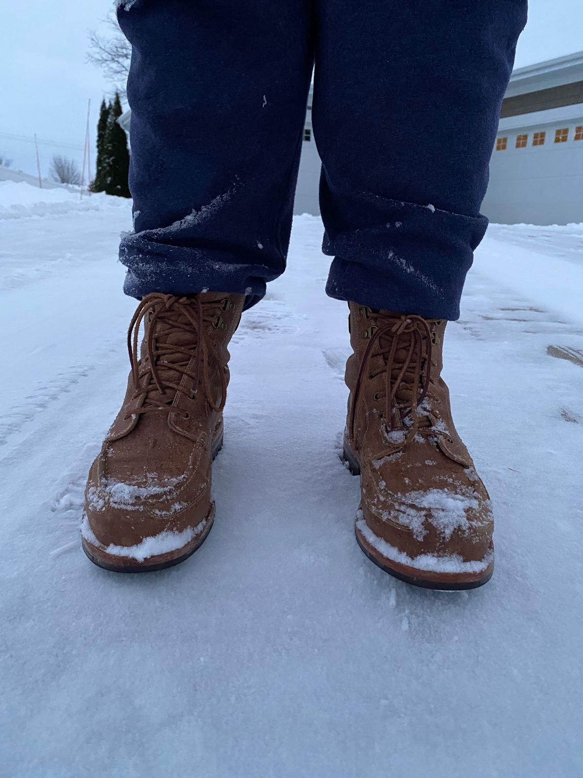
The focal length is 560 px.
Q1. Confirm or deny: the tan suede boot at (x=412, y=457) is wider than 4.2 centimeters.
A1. Yes

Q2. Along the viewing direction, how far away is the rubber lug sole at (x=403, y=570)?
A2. 44.9 centimeters from the camera.

